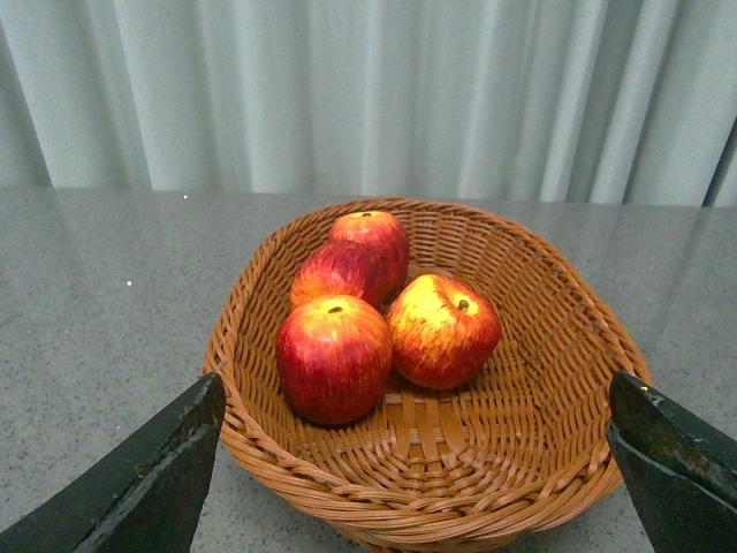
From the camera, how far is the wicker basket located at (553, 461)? Roughly 23.9 centimetres
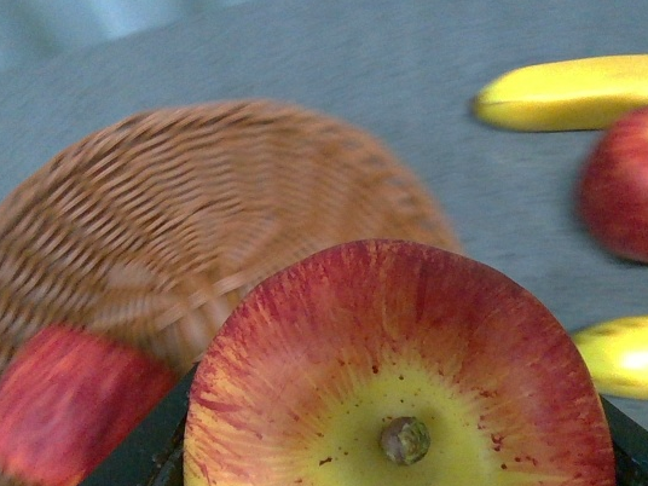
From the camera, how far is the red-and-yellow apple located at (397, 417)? Roughly 6.7 centimetres
